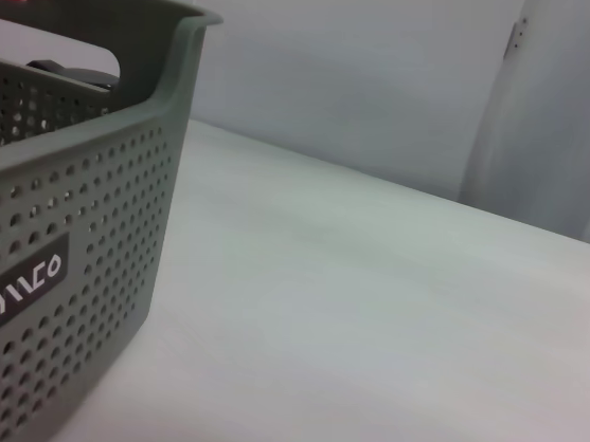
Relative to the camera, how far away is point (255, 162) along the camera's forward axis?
0.769 metres

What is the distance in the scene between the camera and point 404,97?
2.693ft

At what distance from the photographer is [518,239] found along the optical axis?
72.0cm

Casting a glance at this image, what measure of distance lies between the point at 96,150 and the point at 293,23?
2.022 feet

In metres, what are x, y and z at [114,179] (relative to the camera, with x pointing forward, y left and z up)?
(0.276, 0.077, 0.018)

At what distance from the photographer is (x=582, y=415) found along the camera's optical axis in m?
0.427

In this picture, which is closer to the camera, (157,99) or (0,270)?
(0,270)

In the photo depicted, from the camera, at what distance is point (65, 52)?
682mm

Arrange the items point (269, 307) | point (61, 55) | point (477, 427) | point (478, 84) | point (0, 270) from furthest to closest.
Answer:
point (478, 84), point (61, 55), point (269, 307), point (477, 427), point (0, 270)

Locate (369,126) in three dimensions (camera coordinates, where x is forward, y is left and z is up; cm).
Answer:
(84.1, -9.6, 12.3)

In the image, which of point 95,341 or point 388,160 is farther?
point 388,160

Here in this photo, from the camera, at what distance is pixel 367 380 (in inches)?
16.05

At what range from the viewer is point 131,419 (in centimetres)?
32.9

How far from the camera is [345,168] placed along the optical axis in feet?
2.735

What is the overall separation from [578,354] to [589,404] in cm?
6.7

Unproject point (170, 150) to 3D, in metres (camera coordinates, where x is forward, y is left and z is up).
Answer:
(0.336, 0.065, 0.037)

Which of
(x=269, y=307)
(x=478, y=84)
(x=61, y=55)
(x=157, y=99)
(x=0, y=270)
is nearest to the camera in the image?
(x=0, y=270)

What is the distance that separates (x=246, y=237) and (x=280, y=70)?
0.349m

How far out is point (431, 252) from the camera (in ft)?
2.060

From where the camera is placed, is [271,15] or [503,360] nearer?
[503,360]

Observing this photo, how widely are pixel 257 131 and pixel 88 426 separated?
600 mm

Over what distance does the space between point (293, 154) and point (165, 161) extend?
507mm

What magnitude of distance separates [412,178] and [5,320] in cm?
68.1
